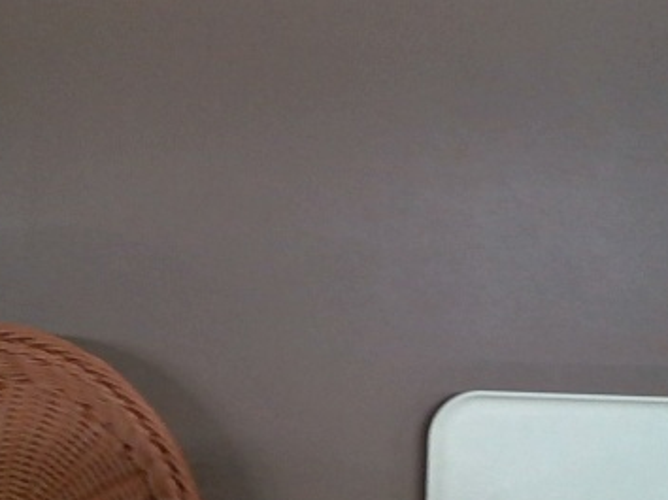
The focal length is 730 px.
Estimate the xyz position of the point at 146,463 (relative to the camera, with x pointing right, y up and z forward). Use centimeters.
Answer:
(-12.3, -14.0, 46.4)

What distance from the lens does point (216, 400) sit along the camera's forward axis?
485mm

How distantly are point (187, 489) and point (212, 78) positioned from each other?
0.902 ft

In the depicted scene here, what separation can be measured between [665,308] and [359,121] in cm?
24.1

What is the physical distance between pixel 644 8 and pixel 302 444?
0.378 meters

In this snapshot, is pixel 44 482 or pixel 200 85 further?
pixel 200 85

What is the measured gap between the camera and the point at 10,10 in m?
0.507

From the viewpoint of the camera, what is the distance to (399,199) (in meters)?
0.506

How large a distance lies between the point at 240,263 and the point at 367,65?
16.2 centimetres

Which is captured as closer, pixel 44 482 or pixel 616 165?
pixel 44 482

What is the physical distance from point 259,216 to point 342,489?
0.633 feet

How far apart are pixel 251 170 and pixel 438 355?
0.178 m

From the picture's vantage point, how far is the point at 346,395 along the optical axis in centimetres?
49.0

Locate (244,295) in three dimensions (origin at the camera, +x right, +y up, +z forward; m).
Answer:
(-0.062, -0.031, 0.494)

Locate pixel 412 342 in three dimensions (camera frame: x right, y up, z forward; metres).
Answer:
(0.052, -0.063, 0.496)

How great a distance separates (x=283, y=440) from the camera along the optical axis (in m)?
0.485

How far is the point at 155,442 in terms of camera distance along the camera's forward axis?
43.0 cm

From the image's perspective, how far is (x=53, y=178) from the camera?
1.628 ft

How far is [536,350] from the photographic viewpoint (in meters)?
0.499

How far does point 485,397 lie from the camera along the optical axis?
19.33 inches
